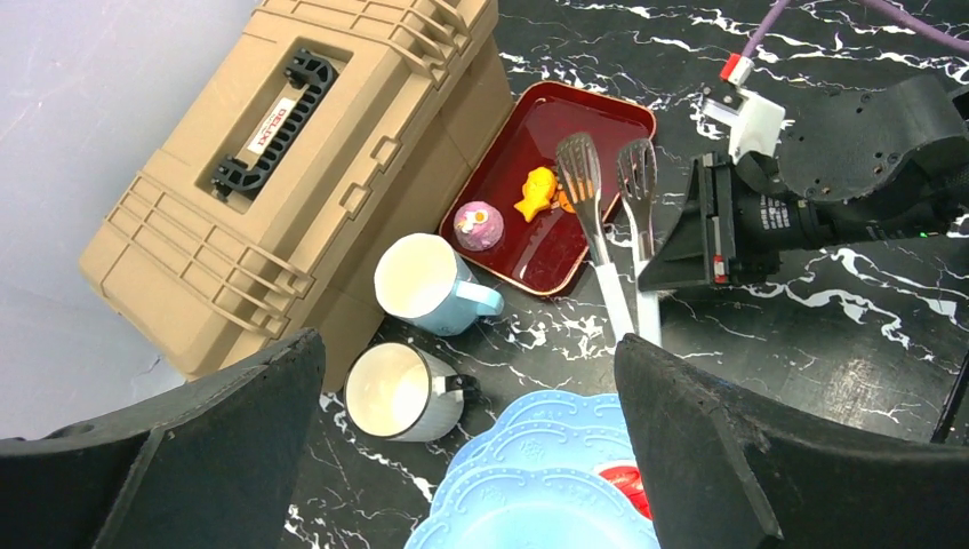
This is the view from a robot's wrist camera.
<question>Figure out the distance from the fingertips to the tan toolbox seen at (318, 157). (in cm)</question>
<answer>Around 30.1cm, I'd say.</answer>
<question>Sideways move to line up with the white mug seen at (405, 391), please. (in cm)</question>
<answer>Close to 6.0cm left.</answer>
<question>side-to-side offset of the light-blue mug seen at (432, 294) from fingertips
(in cm)</question>
<answer>3.6cm left or so.</answer>
<question>The dark-red tray seen at (536, 256): nearer than 100cm to the end effector's fingertips? Reply YES or NO.</question>
<answer>YES.</answer>
